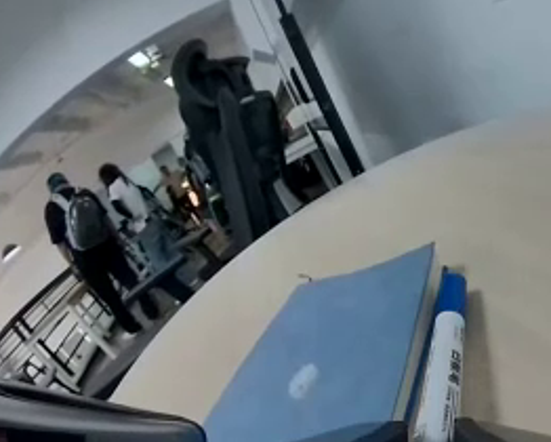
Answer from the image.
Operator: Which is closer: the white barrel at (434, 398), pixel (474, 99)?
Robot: the white barrel at (434, 398)
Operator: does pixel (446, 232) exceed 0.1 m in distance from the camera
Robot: yes
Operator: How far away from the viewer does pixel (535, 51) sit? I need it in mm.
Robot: ~523 mm
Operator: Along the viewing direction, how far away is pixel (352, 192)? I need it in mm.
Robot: ~543 mm
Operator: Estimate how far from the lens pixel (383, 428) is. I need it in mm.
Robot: ~87 mm
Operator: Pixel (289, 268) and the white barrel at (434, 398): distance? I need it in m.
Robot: ~0.297 m
